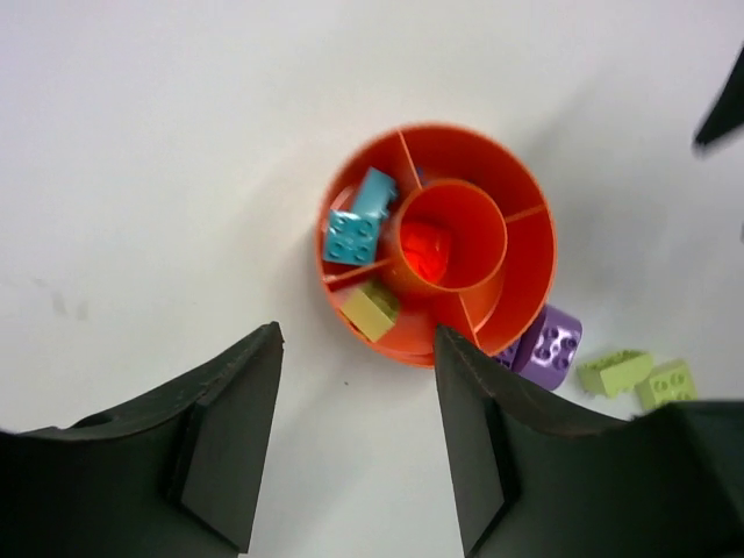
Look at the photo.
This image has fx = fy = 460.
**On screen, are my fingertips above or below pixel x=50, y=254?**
Below.

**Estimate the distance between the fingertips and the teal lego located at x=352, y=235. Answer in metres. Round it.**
~0.14 m.

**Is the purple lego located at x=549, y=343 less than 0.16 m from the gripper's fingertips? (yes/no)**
No.

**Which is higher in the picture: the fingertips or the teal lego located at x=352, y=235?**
The teal lego located at x=352, y=235.

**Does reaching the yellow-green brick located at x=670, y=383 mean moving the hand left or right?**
Right.

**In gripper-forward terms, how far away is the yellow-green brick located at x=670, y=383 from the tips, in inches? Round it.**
~3 in.

